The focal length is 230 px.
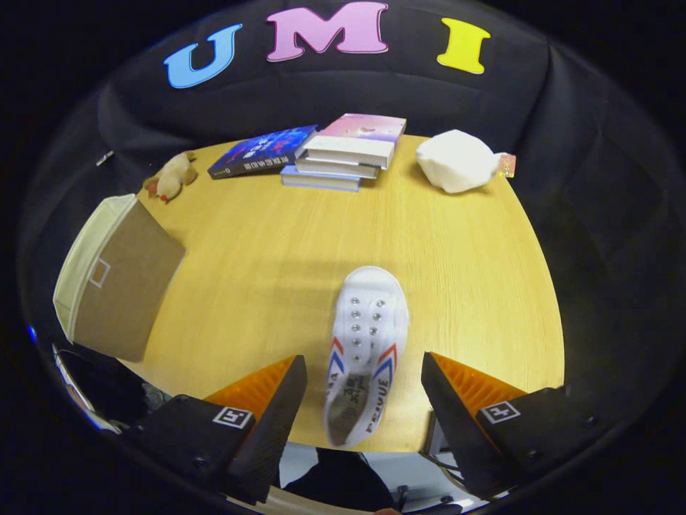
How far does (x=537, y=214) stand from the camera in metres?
0.71

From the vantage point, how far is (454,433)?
6.6 cm

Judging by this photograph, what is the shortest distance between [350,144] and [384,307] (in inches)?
12.95

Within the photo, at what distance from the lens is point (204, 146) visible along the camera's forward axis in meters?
0.73

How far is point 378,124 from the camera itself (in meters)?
0.44

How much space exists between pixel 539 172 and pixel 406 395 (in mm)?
976

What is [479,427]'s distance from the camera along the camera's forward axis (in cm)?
5.3

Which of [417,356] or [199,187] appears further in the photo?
[199,187]

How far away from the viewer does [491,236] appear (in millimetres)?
347

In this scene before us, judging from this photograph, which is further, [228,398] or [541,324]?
[541,324]

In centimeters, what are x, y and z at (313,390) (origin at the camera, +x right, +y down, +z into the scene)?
(-3.8, 17.3, 22.8)

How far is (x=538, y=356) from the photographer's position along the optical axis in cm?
21.2

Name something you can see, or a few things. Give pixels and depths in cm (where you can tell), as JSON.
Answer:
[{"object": "plush toy", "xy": [171, 178]}, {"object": "white shoe", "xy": [366, 343], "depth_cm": 21.9}, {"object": "storage box", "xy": [116, 279]}, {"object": "counter", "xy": [474, 286], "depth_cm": 29.6}]

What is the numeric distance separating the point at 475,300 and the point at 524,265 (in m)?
0.13

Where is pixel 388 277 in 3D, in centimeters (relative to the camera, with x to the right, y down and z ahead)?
(5.3, 2.6, 27.0)

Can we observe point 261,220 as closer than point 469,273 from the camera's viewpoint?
No

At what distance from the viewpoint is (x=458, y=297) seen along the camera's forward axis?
28.8 cm

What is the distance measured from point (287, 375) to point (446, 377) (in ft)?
0.29
